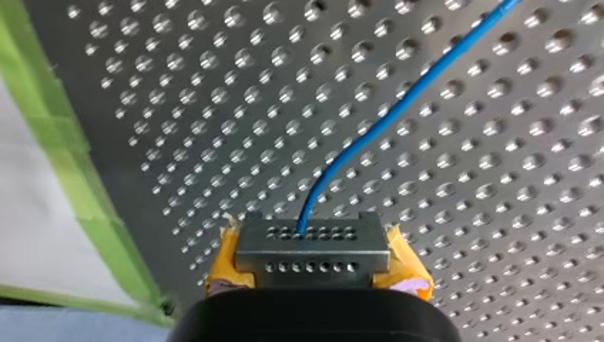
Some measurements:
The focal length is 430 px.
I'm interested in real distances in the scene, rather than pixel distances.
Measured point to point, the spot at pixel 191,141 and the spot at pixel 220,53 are 3 inches apart.
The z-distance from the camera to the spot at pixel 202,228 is 12 inches.
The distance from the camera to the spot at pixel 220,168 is 11 inches.
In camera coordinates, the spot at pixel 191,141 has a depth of 11 inches.
